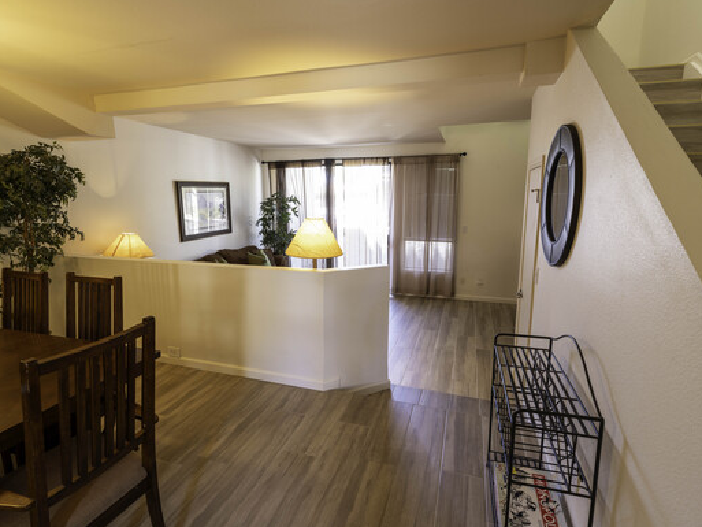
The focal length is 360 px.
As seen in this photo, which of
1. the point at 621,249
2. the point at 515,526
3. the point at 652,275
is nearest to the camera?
the point at 652,275

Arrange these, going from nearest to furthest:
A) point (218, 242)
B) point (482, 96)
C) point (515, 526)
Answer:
point (515, 526) → point (482, 96) → point (218, 242)

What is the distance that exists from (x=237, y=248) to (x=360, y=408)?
4.16 metres

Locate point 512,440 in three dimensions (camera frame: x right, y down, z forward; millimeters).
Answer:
(558, 608, 1236)

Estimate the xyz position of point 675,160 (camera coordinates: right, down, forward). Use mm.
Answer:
(925, -293, 1007)

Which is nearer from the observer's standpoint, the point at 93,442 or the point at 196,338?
the point at 93,442

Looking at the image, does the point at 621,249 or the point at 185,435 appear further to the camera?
the point at 185,435

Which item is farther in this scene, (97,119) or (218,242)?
(218,242)

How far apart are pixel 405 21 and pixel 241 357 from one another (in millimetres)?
2670

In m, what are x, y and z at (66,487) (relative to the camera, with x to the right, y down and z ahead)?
(-0.90, 0.71, 1.15)

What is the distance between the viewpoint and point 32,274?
6.92ft

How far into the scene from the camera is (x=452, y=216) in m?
5.51

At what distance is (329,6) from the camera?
163cm

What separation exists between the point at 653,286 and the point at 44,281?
9.25ft

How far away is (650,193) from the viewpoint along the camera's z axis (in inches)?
38.5

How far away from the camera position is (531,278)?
2742mm

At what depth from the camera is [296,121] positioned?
159 inches

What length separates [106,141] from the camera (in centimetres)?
374

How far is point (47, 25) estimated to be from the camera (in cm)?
180

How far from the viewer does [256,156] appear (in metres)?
6.46

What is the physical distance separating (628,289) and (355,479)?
163 centimetres

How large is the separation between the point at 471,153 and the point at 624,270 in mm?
4609

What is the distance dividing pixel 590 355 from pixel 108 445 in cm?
184
